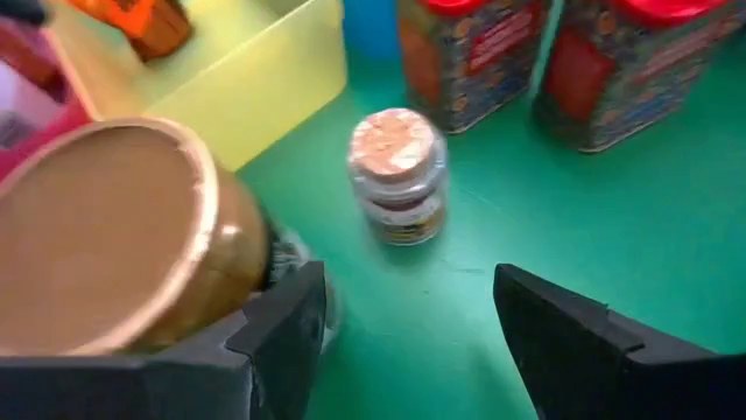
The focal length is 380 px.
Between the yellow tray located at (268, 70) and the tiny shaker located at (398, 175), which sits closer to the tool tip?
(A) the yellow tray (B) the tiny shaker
B

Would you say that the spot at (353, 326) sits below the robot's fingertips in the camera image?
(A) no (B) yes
B

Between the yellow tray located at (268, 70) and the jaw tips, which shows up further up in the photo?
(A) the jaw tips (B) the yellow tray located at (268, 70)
B

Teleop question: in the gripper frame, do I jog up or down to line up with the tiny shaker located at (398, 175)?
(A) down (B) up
B

